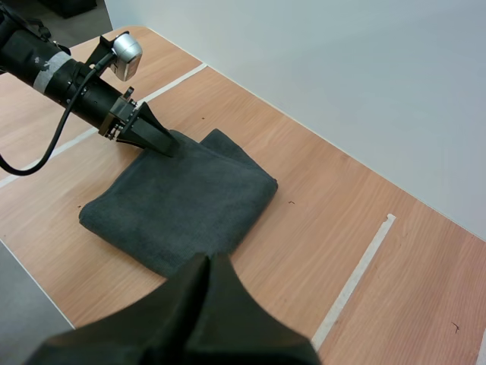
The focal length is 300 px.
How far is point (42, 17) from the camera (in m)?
1.797
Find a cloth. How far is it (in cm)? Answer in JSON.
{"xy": [169, 209], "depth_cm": 39.3}
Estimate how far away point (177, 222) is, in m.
0.385
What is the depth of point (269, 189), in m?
0.424
